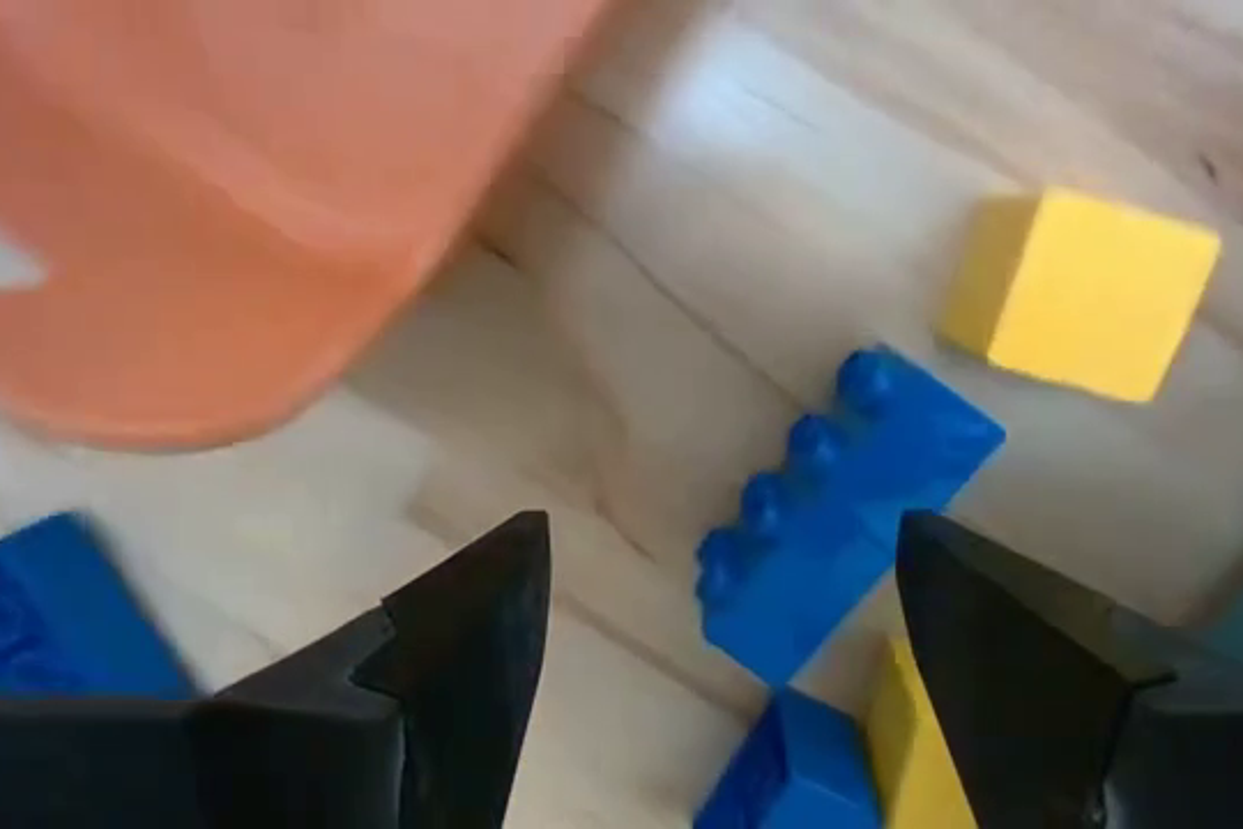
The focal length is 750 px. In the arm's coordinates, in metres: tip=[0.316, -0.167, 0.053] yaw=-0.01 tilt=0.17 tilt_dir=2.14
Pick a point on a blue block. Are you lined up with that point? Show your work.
Blue block: at (26, 611)
Spot straight below the gripper: (719, 449)
Offset right in the picture ≈ -0.153 m
Offset up in the picture ≈ -0.037 m
Picture right, in the arm's axes = (cos(yaw), sin(yaw)) = (cos(-0.01), sin(-0.01)) = (1.000, -0.010)
Picture up, in the arm's axes = (-sin(yaw), cos(yaw)) = (0.010, 1.000)
Move = offset right × picture right + offset up × picture up = -0.153 × (1.000, -0.010) + (-0.037) × (0.010, 1.000) = (-0.153, -0.035) m
New position = tip + move = (0.316, -0.167) + (-0.153, -0.035) = (0.163, -0.202) m
Distance to move = √((-0.153)² + (-0.035)²) = 0.157 m
Lined up (within 0.02 m)? 0.157 ≥ 0.02, so no
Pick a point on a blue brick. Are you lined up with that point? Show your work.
Blue brick: at (885, 457)
Spot straight below the gripper: (719, 449)
Offset right in the picture ≈ 0.028 m
Offset up in the picture ≈ 0.007 m
Picture right, in the arm's axes = (cos(yaw), sin(yaw)) = (cos(-0.01), sin(-0.01)) = (1.000, -0.010)
Picture up, in the arm's axes = (-sin(yaw), cos(yaw)) = (0.010, 1.000)
Move = offset right × picture right + offset up × picture up = 0.028 × (1.000, -0.010) + 0.007 × (0.010, 1.000) = (0.028, 0.007) m
New position = tip + move = (0.316, -0.167) + (0.028, 0.007) = (0.344, -0.160) m
Distance to move = √(0.028² + 0.007²) = 0.029 m
Lined up (within 0.02 m)? 0.029 ≥ 0.02, so no
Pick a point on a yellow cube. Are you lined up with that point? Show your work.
Yellow cube: at (1085, 272)
Spot straight below the gripper: (719, 449)
Offset right in the picture ≈ 0.059 m
Offset up in the picture ≈ 0.039 m
Picture right, in the arm's axes = (cos(yaw), sin(yaw)) = (cos(-0.01), sin(-0.01)) = (1.000, -0.010)
Picture up, in the arm's axes = (-sin(yaw), cos(yaw)) = (0.010, 1.000)
Move = offset right × picture right + offset up × picture up = 0.059 × (1.000, -0.010) + 0.039 × (0.010, 1.000) = (0.059, 0.038) m
New position = tip + move = (0.316, -0.167) + (0.059, 0.038) = (0.375, -0.129) m
Distance to move = √(0.059² + 0.038²) = 0.070 m
Lined up (within 0.02 m)? 0.070 ≥ 0.02, so no
